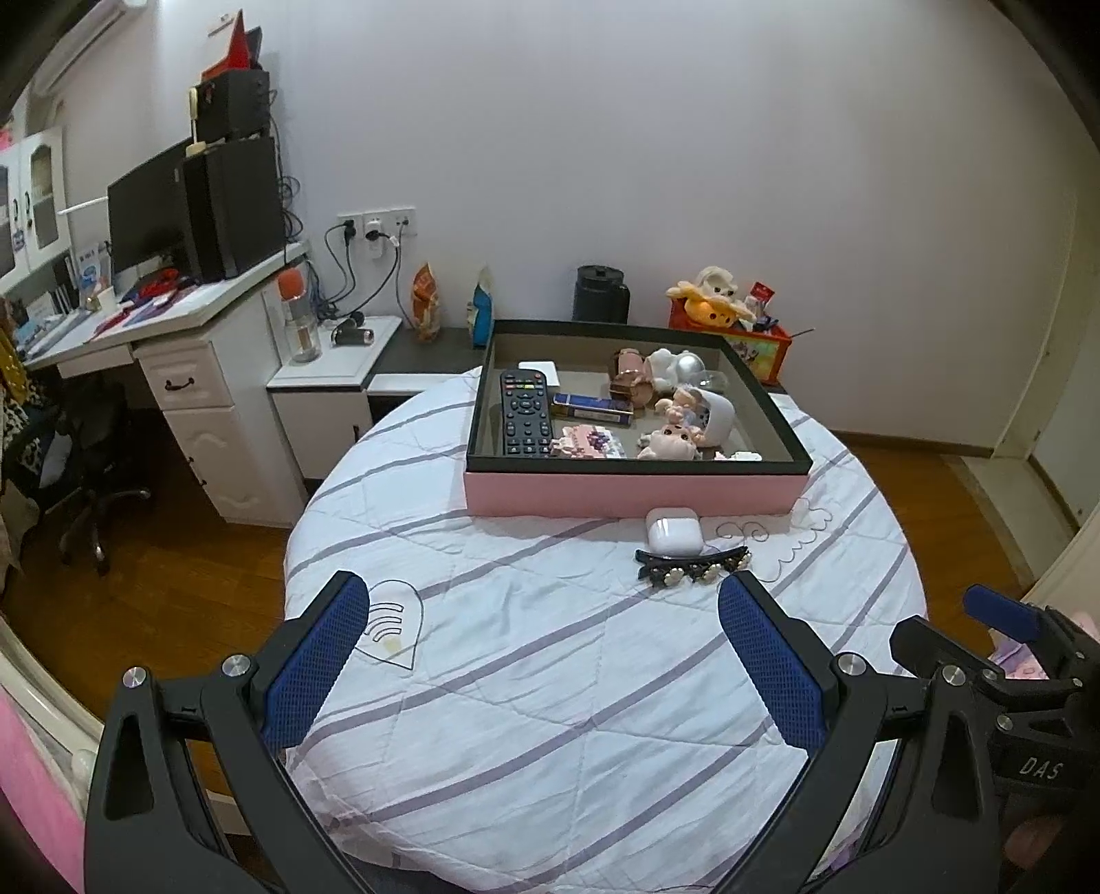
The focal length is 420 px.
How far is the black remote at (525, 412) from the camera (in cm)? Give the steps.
Physical size ≈ 4.2 cm
Edge pixels: (501, 414), (549, 412)
Size in pixels = √((549 − 501)² + (414 − 412)²) = 48 px
Distance from the camera = focal length × physical size ÷ size in pixels = 420 × 4.2 ÷ 48 = 36.8 cm
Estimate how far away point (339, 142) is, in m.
0.87
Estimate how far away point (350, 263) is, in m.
1.11
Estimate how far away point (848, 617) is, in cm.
24.6
